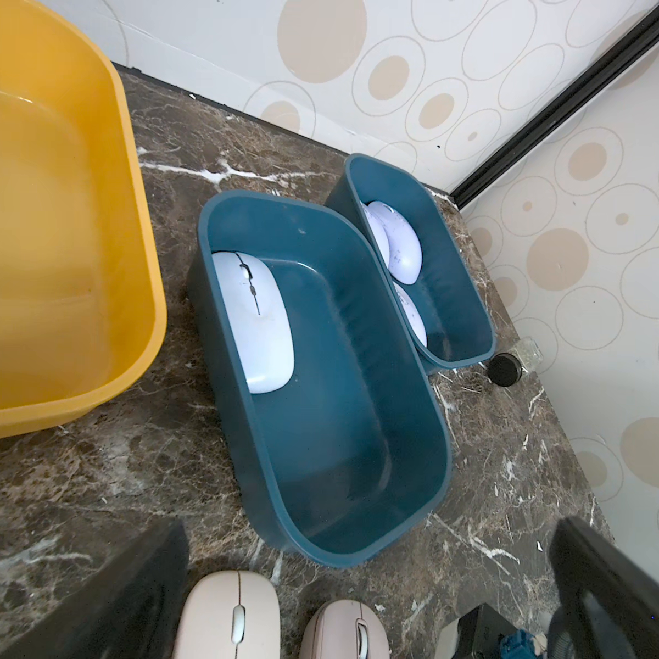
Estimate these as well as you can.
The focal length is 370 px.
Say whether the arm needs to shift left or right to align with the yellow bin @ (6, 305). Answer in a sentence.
In this image, the yellow bin @ (6, 305) sits on the gripper's left.
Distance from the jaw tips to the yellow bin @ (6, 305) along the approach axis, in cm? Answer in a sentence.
The approach depth from the fingertips to the yellow bin @ (6, 305) is about 12.4cm.
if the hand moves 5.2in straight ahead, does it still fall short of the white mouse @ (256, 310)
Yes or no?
yes
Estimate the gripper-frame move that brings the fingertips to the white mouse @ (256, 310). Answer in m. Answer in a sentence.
The fingertips will meet the white mouse @ (256, 310) after a gripper-frame move of 0.082m left, 0.024m down and 0.190m forward.
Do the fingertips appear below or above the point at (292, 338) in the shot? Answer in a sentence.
The fingertips appear below the point at (292, 338) in the shot.
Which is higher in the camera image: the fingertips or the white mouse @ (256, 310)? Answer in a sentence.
In the camera image, the white mouse @ (256, 310) appears higher than the fingertips.
